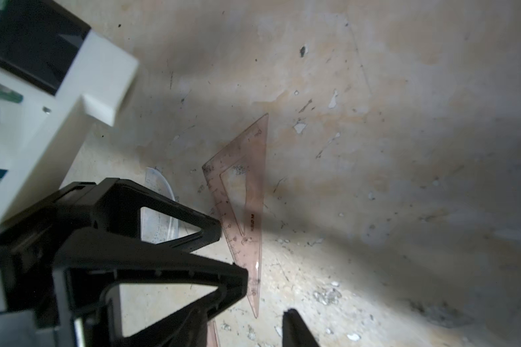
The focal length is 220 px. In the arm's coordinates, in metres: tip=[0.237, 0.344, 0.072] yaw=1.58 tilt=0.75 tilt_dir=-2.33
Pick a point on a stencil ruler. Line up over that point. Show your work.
Stencil ruler: pixel (235, 169)
Spot straight below the gripper: (294, 278)
Offset right in the image ~ -0.046 m
Offset up in the image ~ 0.070 m
Image right, in the arm's axes = (cos(yaw), sin(yaw)) = (cos(1.58), sin(1.58)) = (-0.009, 1.000)
Image up, in the arm's axes = (-sin(yaw), cos(yaw)) = (-1.000, -0.009)
Move = offset right * image right + offset up * image up = -0.046 * (-0.009, 1.000) + 0.070 * (-1.000, -0.009) = (-0.070, -0.047) m
Target = tip + move = (0.237, 0.344) + (-0.070, -0.047) = (0.167, 0.297) m
Distance to move = sqrt((-0.070)**2 + (-0.047)**2) = 0.084 m
Lined up before moving (within 0.02 m)? 0.084 >= 0.02, so no
